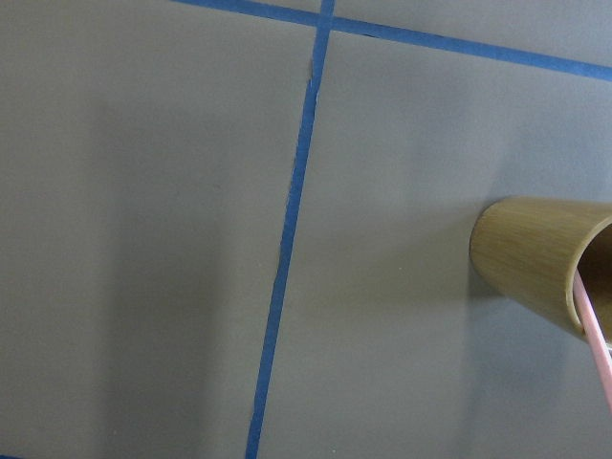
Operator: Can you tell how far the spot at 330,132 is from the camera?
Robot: 34.6cm
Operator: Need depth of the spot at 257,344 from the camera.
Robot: 36.2cm
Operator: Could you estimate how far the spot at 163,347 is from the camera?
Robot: 36.1cm
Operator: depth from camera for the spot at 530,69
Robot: 34.3cm
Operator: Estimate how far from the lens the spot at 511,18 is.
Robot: 33.9cm
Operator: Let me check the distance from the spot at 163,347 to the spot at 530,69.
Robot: 36.5cm
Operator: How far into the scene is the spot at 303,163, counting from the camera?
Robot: 34.8cm
